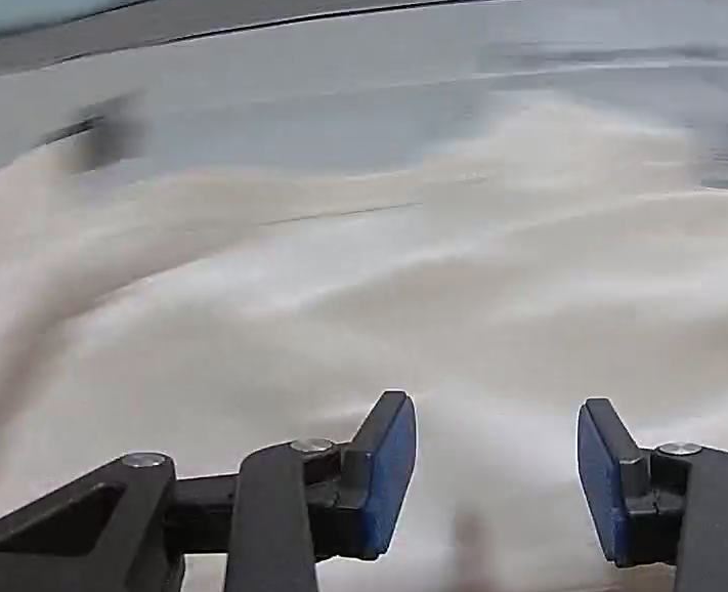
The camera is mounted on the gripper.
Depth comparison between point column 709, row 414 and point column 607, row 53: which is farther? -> Point column 607, row 53.
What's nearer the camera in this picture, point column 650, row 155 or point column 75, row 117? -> Point column 650, row 155.
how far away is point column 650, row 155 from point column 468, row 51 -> 5.2 inches.
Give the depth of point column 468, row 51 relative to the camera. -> 15.9 inches.
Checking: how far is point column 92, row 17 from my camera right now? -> 20.3 inches.
